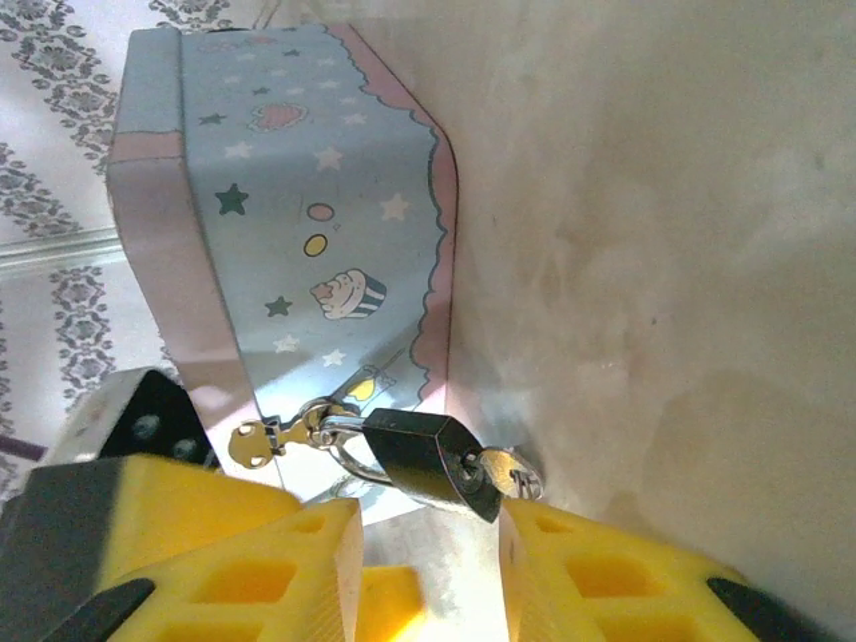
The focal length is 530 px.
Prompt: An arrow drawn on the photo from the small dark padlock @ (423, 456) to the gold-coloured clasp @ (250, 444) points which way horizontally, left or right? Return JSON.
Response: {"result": "left"}

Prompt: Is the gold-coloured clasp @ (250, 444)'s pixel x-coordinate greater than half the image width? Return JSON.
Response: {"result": "no"}

